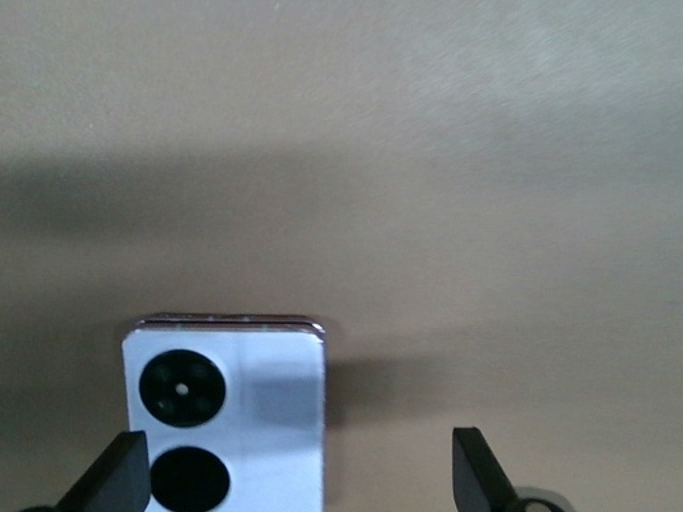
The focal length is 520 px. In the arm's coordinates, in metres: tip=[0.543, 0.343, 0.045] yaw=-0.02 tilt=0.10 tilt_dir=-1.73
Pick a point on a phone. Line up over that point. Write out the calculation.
Phone: at (240, 423)
Going straight down, the gripper lands at: (305, 403)
Error right in the image ≈ -0.024 m
Error up in the image ≈ -0.007 m
Image right, in the arm's axes = (cos(yaw), sin(yaw)) = (cos(-0.02), sin(-0.02)) = (1.000, -0.020)
Image up, in the arm's axes = (-sin(yaw), cos(yaw)) = (0.020, 1.000)
Move = error right × image right + error up × image up = -0.024 × (1.000, -0.020) + (-0.007) × (0.020, 1.000) = (-0.024, -0.007) m
New position = tip + move = (0.543, 0.343) + (-0.024, -0.007) = (0.519, 0.336) m
Distance to move = √((-0.024)² + (-0.007)²) = 0.025 m
Lined up before the move (within 0.02 m)? 0.025 ≥ 0.02, so no
